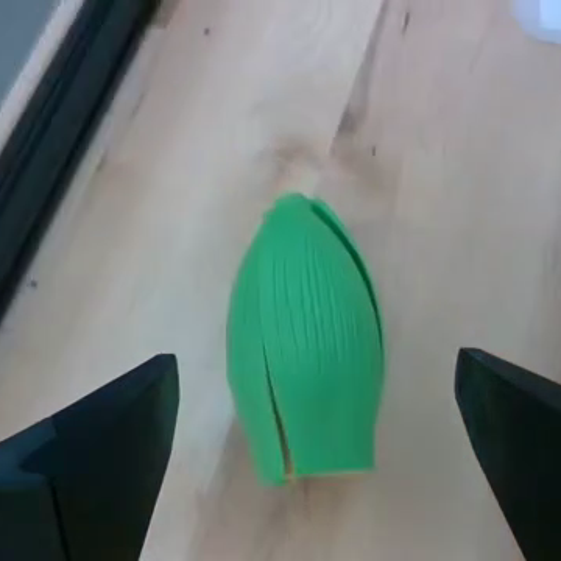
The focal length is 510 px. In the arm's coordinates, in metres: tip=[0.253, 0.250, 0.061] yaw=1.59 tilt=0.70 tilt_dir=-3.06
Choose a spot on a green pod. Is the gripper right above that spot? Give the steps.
Green pod: at (307, 359)
Spot straight below the gripper: (313, 393)
Offset right in the image ≈ -0.001 m
Offset up in the image ≈ 0.010 m
Image right, in the arm's axes = (cos(yaw), sin(yaw)) = (cos(1.59), sin(1.59)) = (-0.019, 1.000)
Image up, in the arm's axes = (-sin(yaw), cos(yaw)) = (-1.000, -0.019)
Move = offset right · image right + offset up · image up = -0.001 · (-0.019, 1.000) + 0.010 · (-1.000, -0.019) = (-0.010, -0.001) m
New position = tip + move = (0.253, 0.250) + (-0.010, -0.001) = (0.243, 0.249) m
Distance to move = √((-0.010)² + (-0.001)²) = 0.010 m
Lined up (within 0.02 m)? 0.010 < 0.02, so yes
